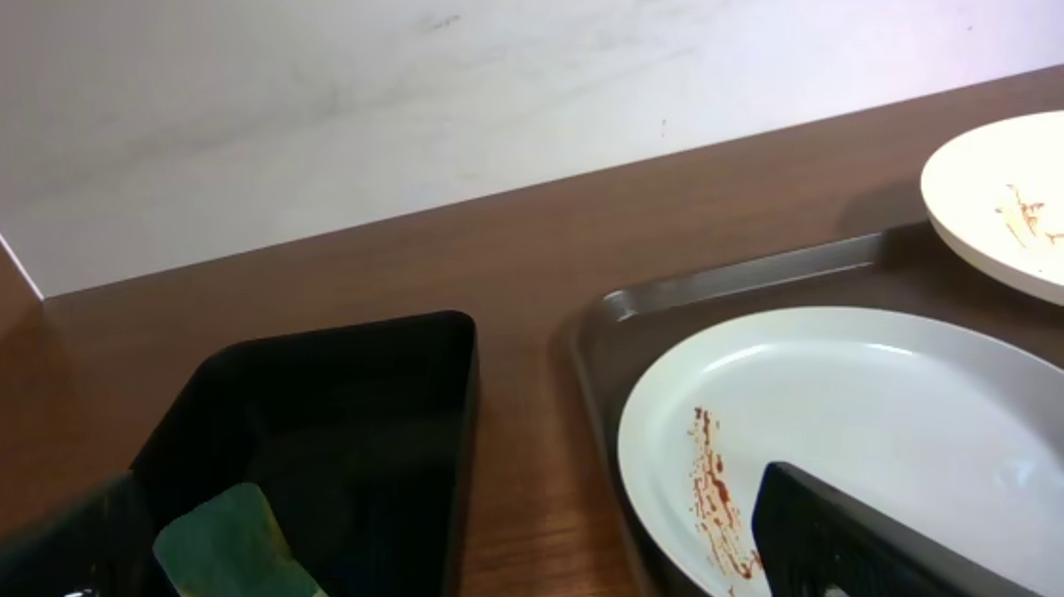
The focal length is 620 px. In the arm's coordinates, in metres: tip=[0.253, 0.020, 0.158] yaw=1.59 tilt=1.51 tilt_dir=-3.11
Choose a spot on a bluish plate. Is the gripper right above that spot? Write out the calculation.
Bluish plate: at (874, 434)
Going straight down, the gripper lands: below the image
Gap right in the image ≈ 0.154 m
Gap up in the image ≈ 0.141 m
Image right, in the arm's axes = (cos(yaw), sin(yaw)) = (cos(1.59), sin(1.59)) = (-0.019, 1.000)
Image up, in the arm's axes = (-sin(yaw), cos(yaw)) = (-1.000, -0.019)
Move = gap right * image right + gap up * image up = 0.154 * (-0.019, 1.000) + 0.141 * (-1.000, -0.019) = (-0.144, 0.151) m
Target = tip + move = (0.253, 0.020) + (-0.144, 0.151) = (0.109, 0.171) m
Distance to move = sqrt((-0.144)^2 + 0.151^2) = 0.209 m
Lined up (within 0.02 m)? 0.209 >= 0.02, so no
